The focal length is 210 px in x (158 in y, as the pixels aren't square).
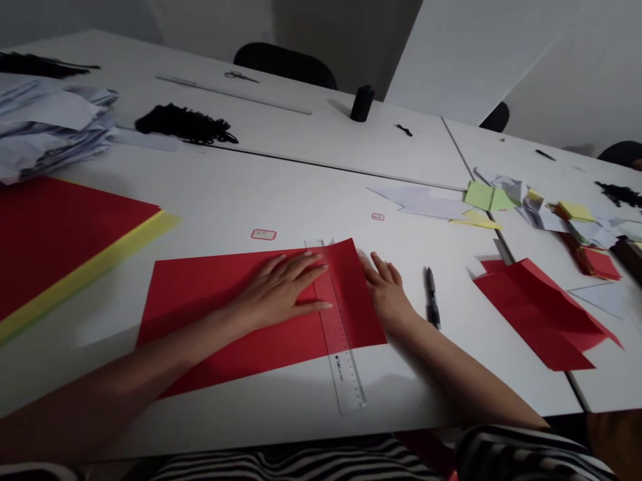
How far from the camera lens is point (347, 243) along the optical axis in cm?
35.8

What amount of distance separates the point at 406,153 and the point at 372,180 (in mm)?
214

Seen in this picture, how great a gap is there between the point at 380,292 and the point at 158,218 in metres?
0.372

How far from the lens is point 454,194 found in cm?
52.6

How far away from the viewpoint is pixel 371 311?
0.285 m

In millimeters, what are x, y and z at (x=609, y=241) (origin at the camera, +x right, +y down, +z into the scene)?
(762, 6, 434)

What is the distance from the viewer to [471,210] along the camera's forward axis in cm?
49.5

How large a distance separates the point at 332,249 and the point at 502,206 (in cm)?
52.9

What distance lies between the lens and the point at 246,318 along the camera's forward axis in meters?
0.262

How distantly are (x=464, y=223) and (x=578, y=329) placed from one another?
0.321 meters

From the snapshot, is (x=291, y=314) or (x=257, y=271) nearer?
(x=291, y=314)

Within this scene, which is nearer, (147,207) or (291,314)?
(291,314)

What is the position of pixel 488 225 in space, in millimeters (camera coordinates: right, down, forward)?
(422, -50, 466)

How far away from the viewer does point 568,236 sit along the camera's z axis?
0.489m

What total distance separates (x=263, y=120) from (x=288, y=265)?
1.725 feet

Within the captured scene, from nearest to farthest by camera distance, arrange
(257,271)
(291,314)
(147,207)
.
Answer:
(291,314) < (257,271) < (147,207)

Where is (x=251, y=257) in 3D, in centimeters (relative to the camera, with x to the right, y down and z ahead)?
(-10.7, 3.7, 36.3)

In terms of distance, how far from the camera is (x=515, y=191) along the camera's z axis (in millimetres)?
541

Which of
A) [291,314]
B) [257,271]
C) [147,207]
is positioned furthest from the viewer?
[147,207]

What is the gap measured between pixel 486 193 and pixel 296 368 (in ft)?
2.280

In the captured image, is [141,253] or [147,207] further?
[147,207]

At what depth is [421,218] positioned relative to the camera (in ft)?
1.506

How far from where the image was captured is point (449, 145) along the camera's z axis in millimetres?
669
